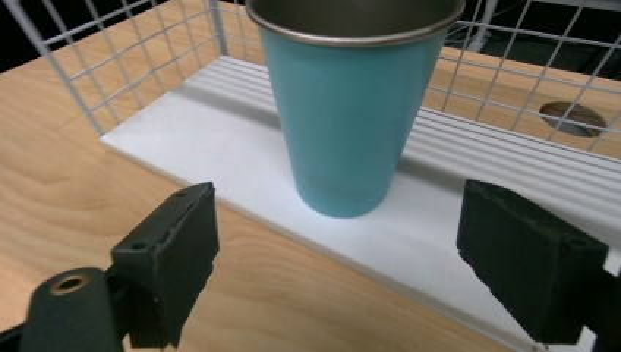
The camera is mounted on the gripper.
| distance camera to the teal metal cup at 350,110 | 136 millimeters |
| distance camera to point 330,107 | 137 millimeters |
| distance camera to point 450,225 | 202 millimeters |
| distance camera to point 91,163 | 265 millimeters |
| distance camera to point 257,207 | 214 millimeters |
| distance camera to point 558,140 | 277 millimeters |
